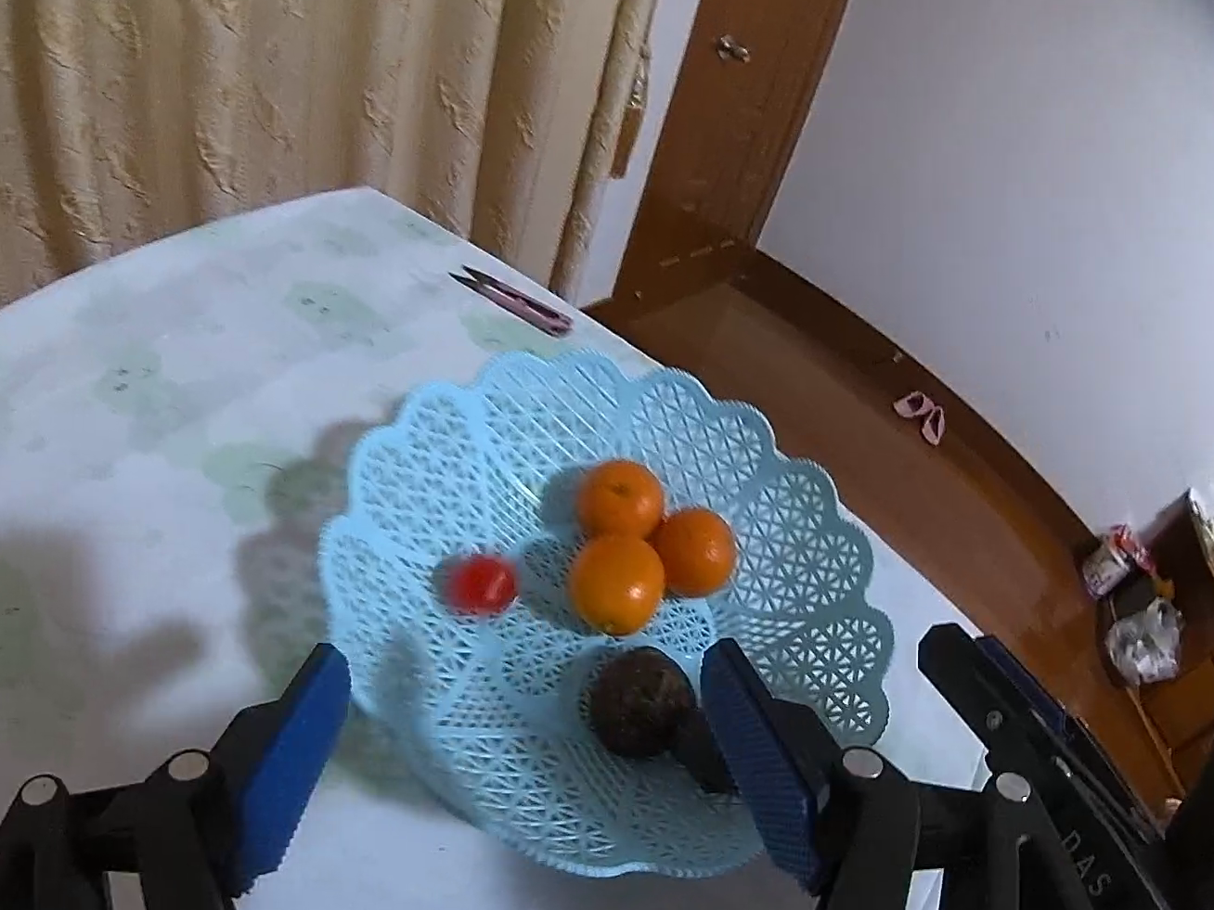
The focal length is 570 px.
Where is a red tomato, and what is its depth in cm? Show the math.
Position in the image: (482, 583)
Opposite edges: (445, 584), (516, 584)
Size in pixels = 516 - 445 = 71 px
Physical size: about 2.6 cm
Depth = focal length * physical size / size in pixels = 570 * 2.6 / 71 = 20.9 cm
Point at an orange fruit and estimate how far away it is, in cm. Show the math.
Position in the image: (615, 579)
Opposite edges: (597, 629), (634, 537)
Size in pixels = sqrt((634 - 597)^2 + (629 - 537)^2) = 99 px
Physical size: about 3.7 cm
Depth = focal length * physical size / size in pixels = 570 * 3.7 / 99 = 21.3 cm
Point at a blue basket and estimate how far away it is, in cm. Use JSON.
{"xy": [482, 466], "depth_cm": 24.5}
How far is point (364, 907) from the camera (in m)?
0.146
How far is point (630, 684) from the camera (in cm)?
18.8
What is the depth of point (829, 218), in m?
1.815
